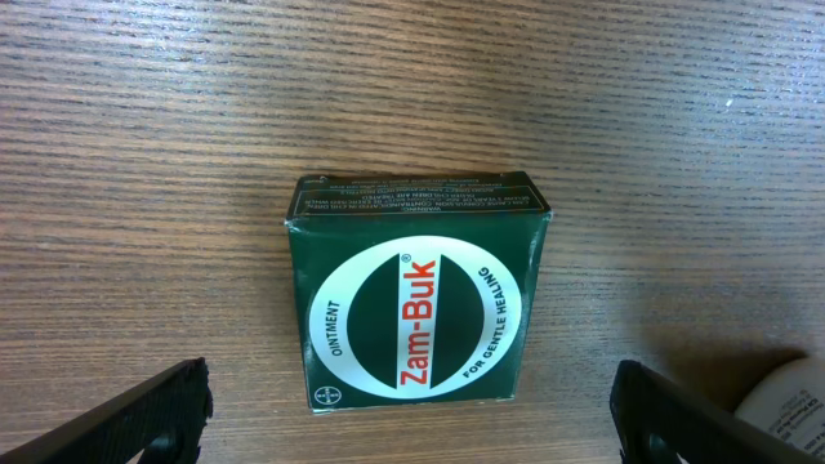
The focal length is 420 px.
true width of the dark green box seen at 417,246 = 6 centimeters
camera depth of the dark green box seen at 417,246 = 10 centimeters
